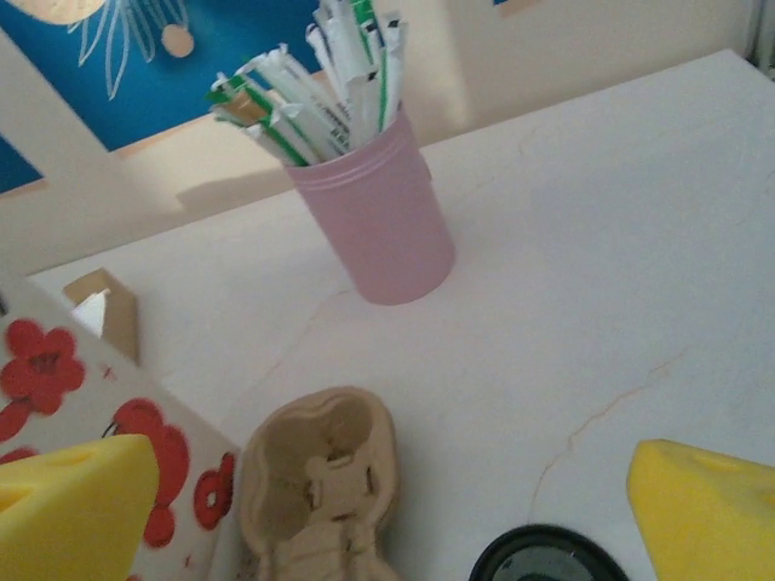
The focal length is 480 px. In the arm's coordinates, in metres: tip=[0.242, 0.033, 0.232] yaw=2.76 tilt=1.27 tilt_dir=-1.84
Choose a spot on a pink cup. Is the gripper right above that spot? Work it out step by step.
Pink cup: pixel (369, 199)
Going straight down, the gripper lands: below the image
Error right in the image ≈ -0.056 m
Error up in the image ≈ 0.261 m
Image right, in the arm's axes = (cos(yaw), sin(yaw)) = (cos(2.76), sin(2.76)) = (-0.928, 0.372)
Image up, in the arm's axes = (-sin(yaw), cos(yaw)) = (-0.372, -0.928)
Move = error right * image right + error up * image up = -0.056 * (-0.928, 0.372) + 0.261 * (-0.372, -0.928) = (-0.045, -0.263) m
Goal = tip + move = (0.242, 0.033) + (-0.045, -0.263) = (0.197, -0.230) m
Length of the move = sqrt((-0.045)^2 + (-0.263)^2) = 0.267 m
Lined up (within 0.02 m)? 0.267 >= 0.02, so no
